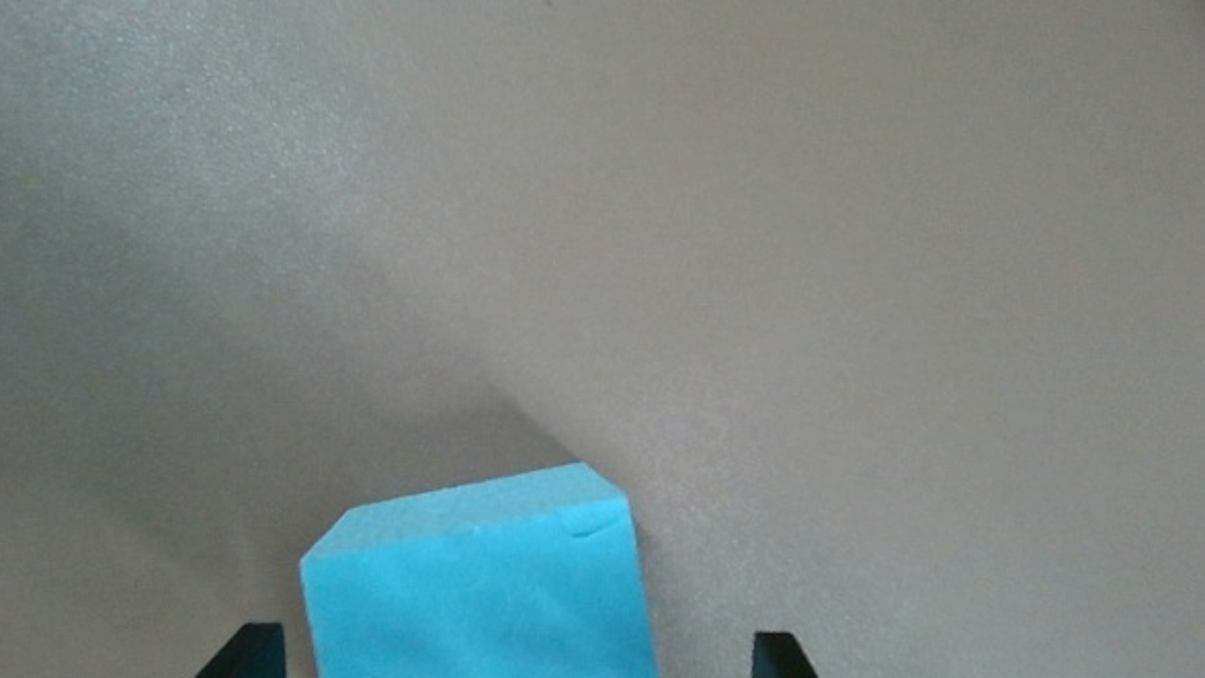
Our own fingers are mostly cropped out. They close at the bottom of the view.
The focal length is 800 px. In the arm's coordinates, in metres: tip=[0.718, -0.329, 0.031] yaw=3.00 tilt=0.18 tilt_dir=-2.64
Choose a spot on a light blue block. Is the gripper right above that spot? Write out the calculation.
Light blue block: at (492, 658)
Where the gripper would land: (520, 671)
Gap right in the picture: about -0.007 m
Gap up in the picture: about 0.011 m
Picture right, in the arm's axes = (cos(yaw), sin(yaw)) = (cos(3.00), sin(3.00)) = (-0.990, 0.141)
Picture up, in the arm's axes = (-sin(yaw), cos(yaw)) = (-0.141, -0.990)
Move = gap right * picture right + gap up * picture up = -0.007 * (-0.990, 0.141) + 0.011 * (-0.141, -0.990) = (0.005, -0.012) m
Target = tip + move = (0.718, -0.329) + (0.005, -0.012) = (0.723, -0.341) m
Length of the move = sqrt(0.005^2 + (-0.012)^2) = 0.013 m
Lined up (within 0.02 m)? 0.013 < 0.02, so yes
